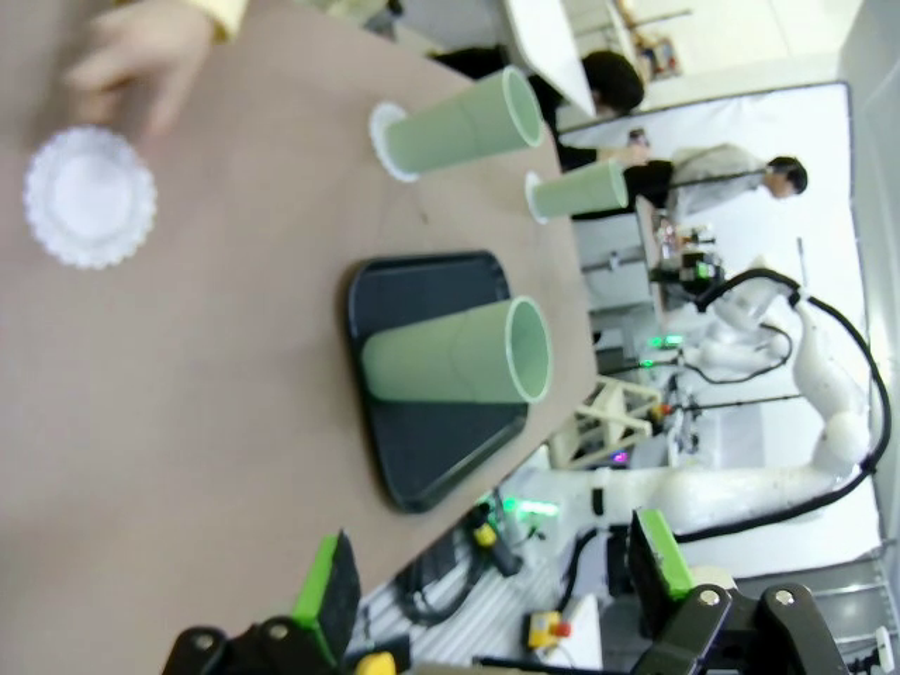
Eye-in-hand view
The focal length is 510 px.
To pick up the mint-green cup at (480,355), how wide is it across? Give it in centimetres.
7.3 cm wide.

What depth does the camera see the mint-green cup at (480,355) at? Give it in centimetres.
Somewhere near 39.5 cm.

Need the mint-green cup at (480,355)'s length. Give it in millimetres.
Somewhere around 171 mm.

